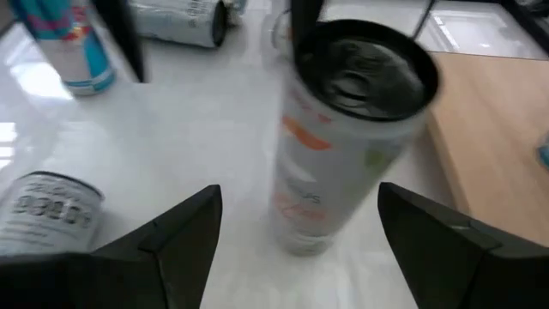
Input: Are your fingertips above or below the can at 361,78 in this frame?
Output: below
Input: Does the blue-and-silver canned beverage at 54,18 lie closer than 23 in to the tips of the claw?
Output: yes
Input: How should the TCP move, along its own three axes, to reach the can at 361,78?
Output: 0.8 in right; 1.8 in up; 0.2 in forward
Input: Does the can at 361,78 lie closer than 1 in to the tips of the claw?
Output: no
